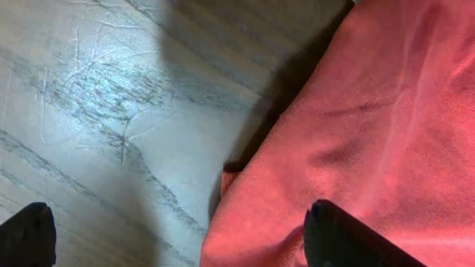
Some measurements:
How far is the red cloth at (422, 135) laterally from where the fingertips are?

9.5 cm to the right

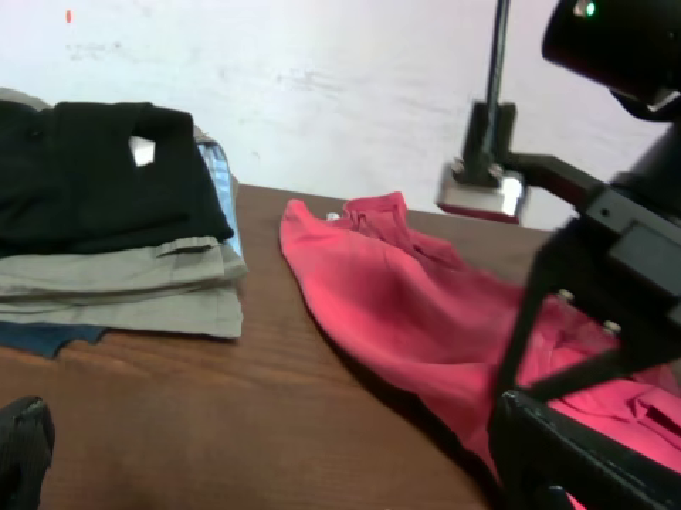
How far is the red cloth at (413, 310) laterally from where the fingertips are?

11.0 cm to the right

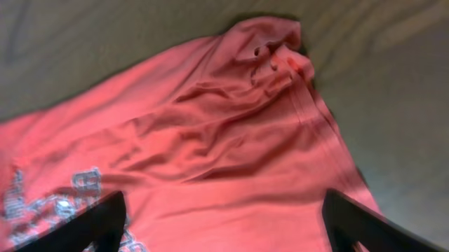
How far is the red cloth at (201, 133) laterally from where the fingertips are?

2.8 cm to the left

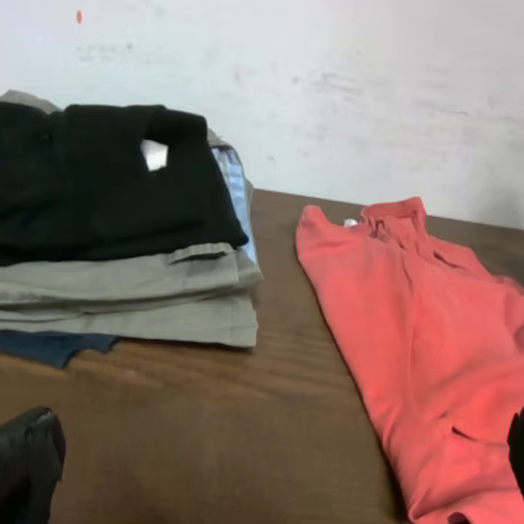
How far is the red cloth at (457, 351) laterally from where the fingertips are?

14.0 cm to the right

